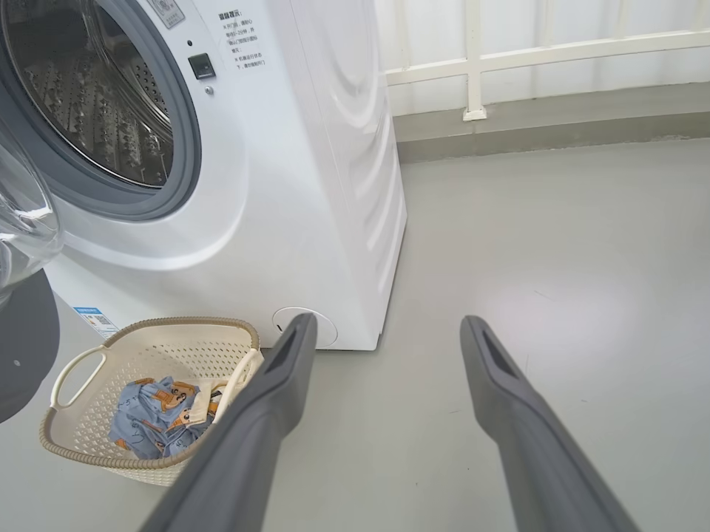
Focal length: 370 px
The z-distance from the camera to pixel (676, 254) is 24 inches.
The camera sees pixel (587, 215) at a depth of 30 inches.
Looking at pixel (521, 248) and pixel (543, 360), what sits nearer the lens is pixel (543, 360).
From pixel (285, 310) to pixel (521, 248) it is 19 inches.
The distance between the lens and pixel (285, 310) is 22 inches.
